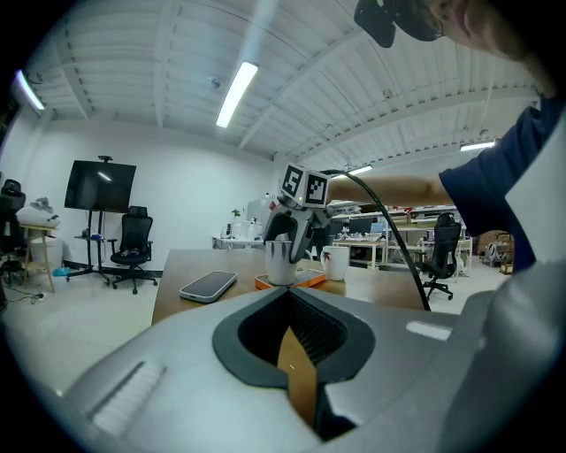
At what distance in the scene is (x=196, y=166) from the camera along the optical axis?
2317 mm

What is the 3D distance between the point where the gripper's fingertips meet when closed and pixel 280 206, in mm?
232

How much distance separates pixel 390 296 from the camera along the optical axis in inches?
8.54

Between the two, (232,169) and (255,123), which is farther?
(232,169)

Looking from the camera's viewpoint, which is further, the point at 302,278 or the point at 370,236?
the point at 370,236

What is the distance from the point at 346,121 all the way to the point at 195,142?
3.119 metres

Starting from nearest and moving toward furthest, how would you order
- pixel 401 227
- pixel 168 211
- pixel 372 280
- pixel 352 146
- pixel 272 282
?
pixel 272 282 → pixel 372 280 → pixel 168 211 → pixel 401 227 → pixel 352 146

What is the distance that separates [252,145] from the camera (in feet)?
10.033

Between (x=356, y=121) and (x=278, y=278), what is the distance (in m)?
3.116

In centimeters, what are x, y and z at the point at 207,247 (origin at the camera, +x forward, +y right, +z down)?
(243.1, -154.1, 46.7)

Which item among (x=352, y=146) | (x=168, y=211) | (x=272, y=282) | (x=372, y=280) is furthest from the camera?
(x=352, y=146)

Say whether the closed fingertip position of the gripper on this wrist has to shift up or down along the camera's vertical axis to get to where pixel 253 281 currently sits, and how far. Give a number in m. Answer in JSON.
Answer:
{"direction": "down", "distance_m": 0.099}

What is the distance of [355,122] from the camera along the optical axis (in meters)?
2.075

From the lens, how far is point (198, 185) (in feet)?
7.714

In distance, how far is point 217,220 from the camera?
2574mm

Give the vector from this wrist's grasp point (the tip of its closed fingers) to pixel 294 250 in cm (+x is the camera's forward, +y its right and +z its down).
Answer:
(15.0, 1.1, 0.0)

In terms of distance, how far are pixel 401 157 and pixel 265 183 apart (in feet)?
12.338

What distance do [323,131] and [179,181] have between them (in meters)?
3.072

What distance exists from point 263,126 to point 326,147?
155.6cm

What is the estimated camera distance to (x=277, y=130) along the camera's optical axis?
2.564 meters

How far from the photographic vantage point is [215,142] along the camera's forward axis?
2556mm

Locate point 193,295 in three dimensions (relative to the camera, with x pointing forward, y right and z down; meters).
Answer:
(0.195, -0.163, 0.129)

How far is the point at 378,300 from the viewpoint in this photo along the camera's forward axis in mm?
212

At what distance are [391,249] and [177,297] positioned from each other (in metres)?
3.707

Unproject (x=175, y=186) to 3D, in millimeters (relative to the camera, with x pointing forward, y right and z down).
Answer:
(2062, -2056, -713)

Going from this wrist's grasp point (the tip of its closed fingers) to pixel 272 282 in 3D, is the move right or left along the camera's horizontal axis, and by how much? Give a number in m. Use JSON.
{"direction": "left", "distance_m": 0.035}

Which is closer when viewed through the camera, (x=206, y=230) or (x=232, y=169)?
(x=206, y=230)
